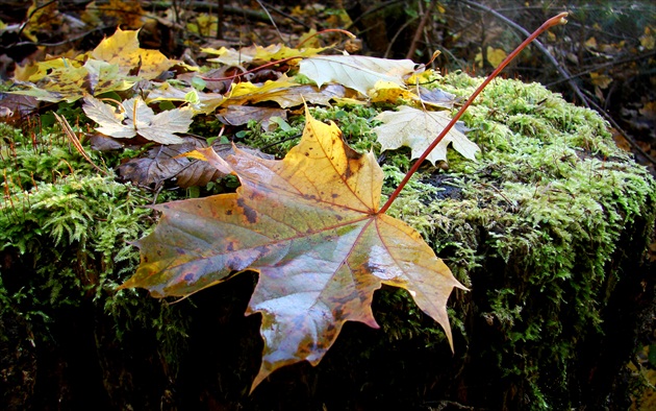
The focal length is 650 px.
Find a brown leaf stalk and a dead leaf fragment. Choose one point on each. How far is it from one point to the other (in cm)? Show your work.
Brown leaf stalk: pixel (469, 103), depth ≈ 32.2 cm
Dead leaf fragment: pixel (295, 245), depth ≈ 31.0 cm
Offset in the image plane ≈ 11.1 cm
Depth offset = 32.2 − 31.0 = 1.2 cm
Straight-line distance = √(offset in the image plane² + depth offset²) = √(11.1² + 1.2²) = 11.2 cm
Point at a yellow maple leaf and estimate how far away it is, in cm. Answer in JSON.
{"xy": [131, 54], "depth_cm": 55.6}
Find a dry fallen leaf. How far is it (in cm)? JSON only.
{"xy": [356, 71], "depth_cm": 46.7}
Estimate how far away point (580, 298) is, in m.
0.394
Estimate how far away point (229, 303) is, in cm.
33.1
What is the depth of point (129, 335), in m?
0.344
